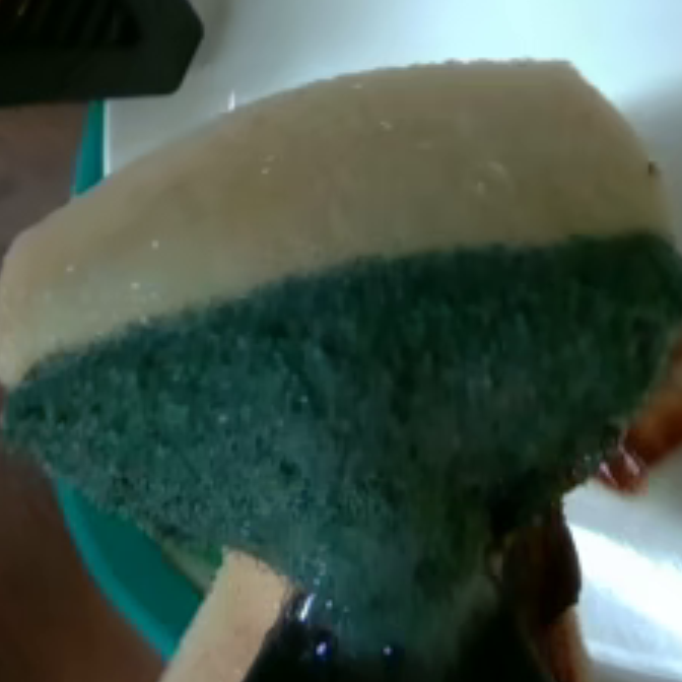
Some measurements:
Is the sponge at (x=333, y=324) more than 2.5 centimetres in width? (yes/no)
yes
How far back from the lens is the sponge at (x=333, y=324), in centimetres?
7.5 centimetres
